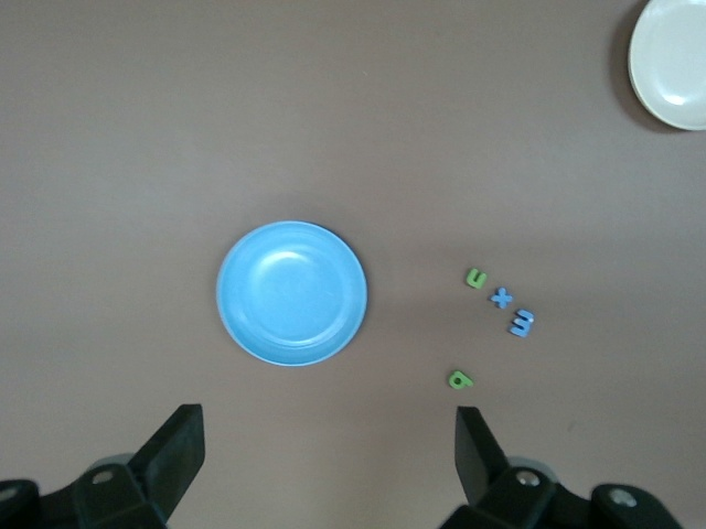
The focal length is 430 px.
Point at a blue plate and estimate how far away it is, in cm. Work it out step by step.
Position in the image: (291, 293)
Edges: (216, 293), (367, 293)
Size in pixels = 367 - 216 = 151 px
Physical size: about 20.3 cm
Distance from the camera = focal length * physical size / size in pixels = 430 * 20.3 / 151 = 57.8 cm
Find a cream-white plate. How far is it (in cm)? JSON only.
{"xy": [673, 62], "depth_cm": 57.7}
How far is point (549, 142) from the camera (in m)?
0.592
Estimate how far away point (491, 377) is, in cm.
63.3
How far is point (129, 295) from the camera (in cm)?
59.0
